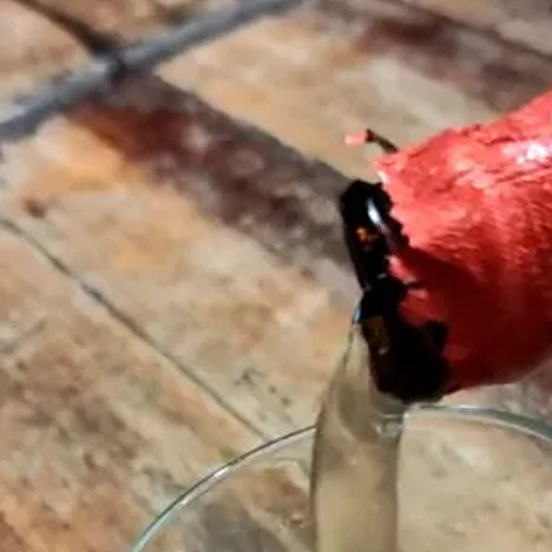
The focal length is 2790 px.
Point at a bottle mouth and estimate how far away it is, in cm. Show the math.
Position in the image: (384, 301)
Edges: (353, 183), (419, 400)
Size in the image = √((419 - 353)² + (400 - 183)²) = 227 px
Real size ≈ 3.1 cm
Distance from the camera = focal length · real size / size in the image = 2790 · 3.1 / 227 = 38.1 cm
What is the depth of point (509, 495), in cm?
44.1
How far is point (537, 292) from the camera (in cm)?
37.0
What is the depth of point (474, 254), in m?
0.37
